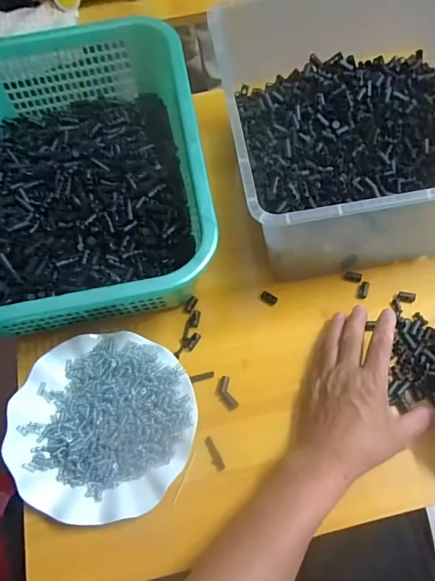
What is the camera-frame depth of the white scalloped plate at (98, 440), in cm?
43.0
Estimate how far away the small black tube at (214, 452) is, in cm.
42.8
